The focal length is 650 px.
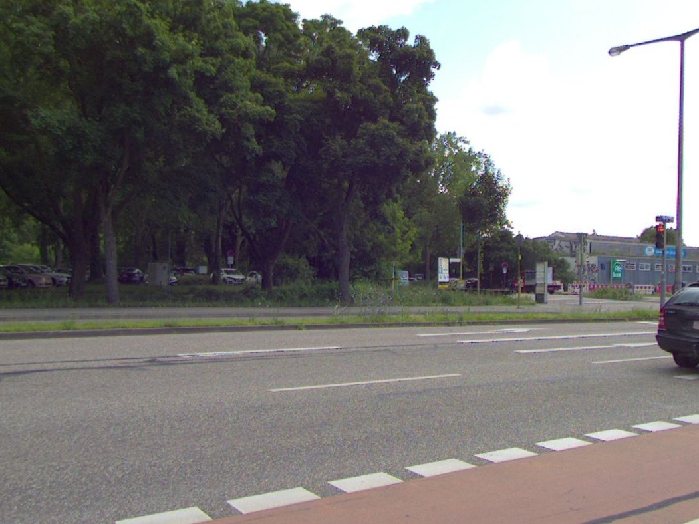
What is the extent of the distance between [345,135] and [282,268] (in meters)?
19.1

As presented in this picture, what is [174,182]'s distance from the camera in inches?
978

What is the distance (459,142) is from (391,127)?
55337mm

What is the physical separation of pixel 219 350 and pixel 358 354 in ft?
7.19

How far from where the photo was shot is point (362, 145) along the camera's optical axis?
25680 millimetres

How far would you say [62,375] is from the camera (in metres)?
7.74

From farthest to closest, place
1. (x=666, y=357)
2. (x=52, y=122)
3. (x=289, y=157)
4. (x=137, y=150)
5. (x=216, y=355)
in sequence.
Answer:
(x=289, y=157)
(x=137, y=150)
(x=52, y=122)
(x=666, y=357)
(x=216, y=355)

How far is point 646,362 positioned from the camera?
34.1 feet

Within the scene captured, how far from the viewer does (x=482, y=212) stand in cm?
3413

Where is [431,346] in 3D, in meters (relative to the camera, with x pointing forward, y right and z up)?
(11.63, 1.44, -1.42)

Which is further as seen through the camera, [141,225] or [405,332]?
[141,225]

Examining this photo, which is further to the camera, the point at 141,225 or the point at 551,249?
the point at 551,249

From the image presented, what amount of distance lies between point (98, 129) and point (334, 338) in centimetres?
1275

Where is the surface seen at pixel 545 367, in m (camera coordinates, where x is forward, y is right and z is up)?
(9.64, 2.83, -1.47)

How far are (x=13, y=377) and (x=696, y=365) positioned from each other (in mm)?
9842

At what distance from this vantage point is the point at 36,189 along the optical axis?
1142 inches

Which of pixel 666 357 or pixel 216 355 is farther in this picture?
pixel 666 357

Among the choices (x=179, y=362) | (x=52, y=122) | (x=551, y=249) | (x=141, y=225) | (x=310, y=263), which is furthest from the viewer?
(x=551, y=249)

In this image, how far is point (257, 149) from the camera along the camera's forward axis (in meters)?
26.9

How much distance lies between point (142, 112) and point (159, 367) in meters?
14.6

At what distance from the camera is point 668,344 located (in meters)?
9.81

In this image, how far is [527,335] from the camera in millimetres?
13971

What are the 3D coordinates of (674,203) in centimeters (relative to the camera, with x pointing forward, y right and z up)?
(2410, 1165, 205)
